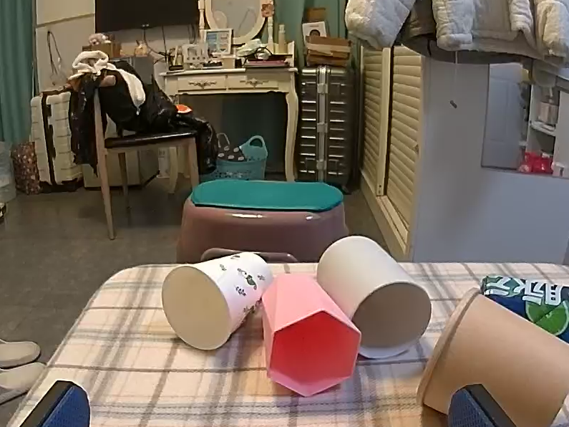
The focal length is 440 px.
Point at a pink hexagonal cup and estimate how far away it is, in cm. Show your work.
Location: (309, 337)
Endpoints: (264, 337), (358, 330)
Apparent size = sqrt((358 - 264)^2 + (337 - 330)^2) = 94 px
Actual size ≈ 6.3 cm
Distance from the camera = focal length * actual size / apparent size = 440 * 6.3 / 94 = 29.5 cm
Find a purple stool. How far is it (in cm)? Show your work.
Location: (263, 214)
Endpoints: (181, 220), (345, 219)
Apparent size = sqrt((345 - 181)^2 + (220 - 219)^2) = 164 px
Actual size ≈ 32.0 cm
Distance from the camera = focal length * actual size / apparent size = 440 * 32.0 / 164 = 85.9 cm
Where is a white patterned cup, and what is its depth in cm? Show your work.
Location: (213, 296)
Endpoints: (179, 265), (245, 317)
Apparent size = sqrt((245 - 179)^2 + (317 - 265)^2) = 84 px
Actual size ≈ 6.6 cm
Distance from the camera = focal length * actual size / apparent size = 440 * 6.6 / 84 = 34.6 cm
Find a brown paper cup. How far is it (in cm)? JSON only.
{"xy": [499, 352], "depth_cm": 22.9}
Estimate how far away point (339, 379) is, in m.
0.303
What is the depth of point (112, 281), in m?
0.460
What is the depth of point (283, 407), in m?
0.294
